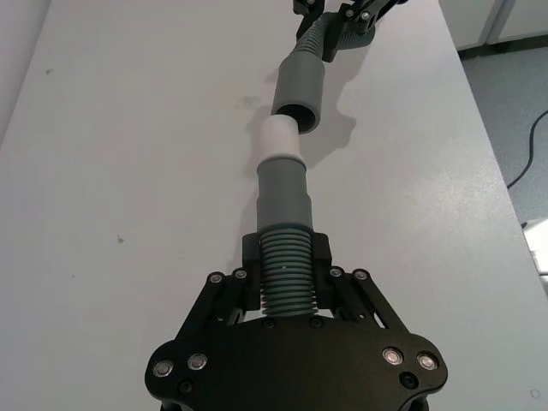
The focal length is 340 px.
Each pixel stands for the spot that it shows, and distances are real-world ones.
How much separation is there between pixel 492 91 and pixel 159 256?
62.88 inches

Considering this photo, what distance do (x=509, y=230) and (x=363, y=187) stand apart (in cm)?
11.4

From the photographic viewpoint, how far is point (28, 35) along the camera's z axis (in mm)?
462

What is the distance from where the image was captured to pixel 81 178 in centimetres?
32.4

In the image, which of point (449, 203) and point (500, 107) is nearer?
point (449, 203)

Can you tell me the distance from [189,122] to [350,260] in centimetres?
21.8

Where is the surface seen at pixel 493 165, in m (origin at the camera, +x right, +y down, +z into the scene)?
(0.185, -0.034, 0.280)

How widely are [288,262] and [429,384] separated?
7.3 cm

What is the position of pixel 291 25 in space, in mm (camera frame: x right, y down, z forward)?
(22, -221, 408)

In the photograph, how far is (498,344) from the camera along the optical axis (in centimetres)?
22.0

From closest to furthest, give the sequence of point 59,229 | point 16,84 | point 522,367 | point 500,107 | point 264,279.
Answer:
point 264,279 → point 522,367 → point 59,229 → point 16,84 → point 500,107

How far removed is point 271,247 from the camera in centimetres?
15.4

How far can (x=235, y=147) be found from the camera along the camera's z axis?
33.2 cm

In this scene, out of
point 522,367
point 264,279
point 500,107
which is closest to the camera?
point 264,279

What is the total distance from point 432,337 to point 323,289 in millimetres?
131

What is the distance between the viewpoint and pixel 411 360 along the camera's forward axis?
0.10 metres

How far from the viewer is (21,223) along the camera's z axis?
30.0 cm

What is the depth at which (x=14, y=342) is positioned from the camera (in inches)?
9.61

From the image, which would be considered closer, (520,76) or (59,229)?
(59,229)

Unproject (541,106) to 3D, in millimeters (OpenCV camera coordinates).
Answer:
(1069, -398, 1328)

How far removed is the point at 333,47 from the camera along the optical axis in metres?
0.21

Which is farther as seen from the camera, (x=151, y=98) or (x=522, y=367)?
(x=151, y=98)

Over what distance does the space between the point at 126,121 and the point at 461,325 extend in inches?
14.27
